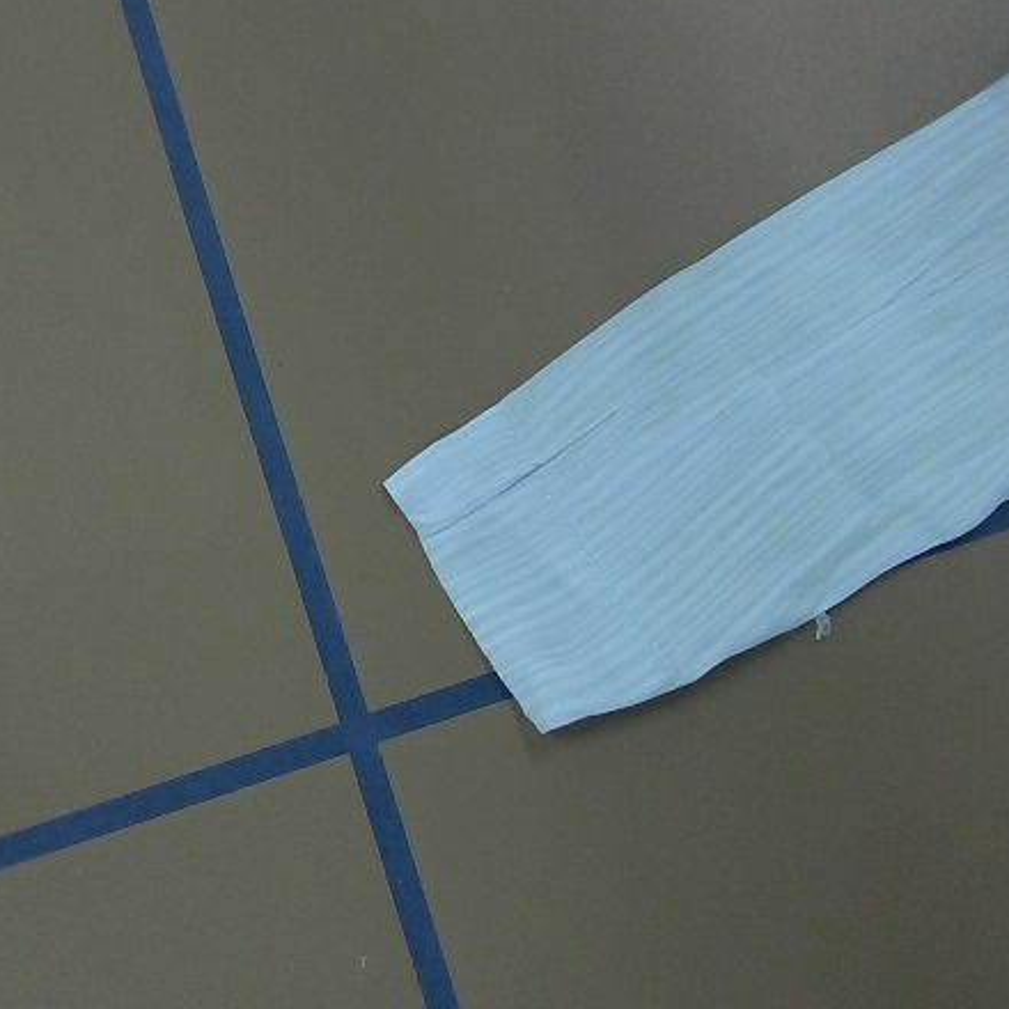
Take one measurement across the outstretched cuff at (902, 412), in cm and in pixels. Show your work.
Actual span ≈ 12.5 cm
Edges: (766, 221), (980, 522)
Span in pixels = sqrt((980 - 766)^2 + (522 - 221)^2) = 369 px
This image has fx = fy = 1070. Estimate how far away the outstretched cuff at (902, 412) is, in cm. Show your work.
Depth = focal length * actual span / span in pixels = 1070 * 12.5 / 369 = 36.2 cm
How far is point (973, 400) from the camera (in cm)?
36.3
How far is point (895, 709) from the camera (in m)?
0.35
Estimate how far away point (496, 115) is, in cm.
39.0
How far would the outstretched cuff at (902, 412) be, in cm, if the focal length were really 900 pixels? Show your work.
Depth = focal length * actual span / span in pixels = 900 * 12.5 / 369 = 30.5 cm
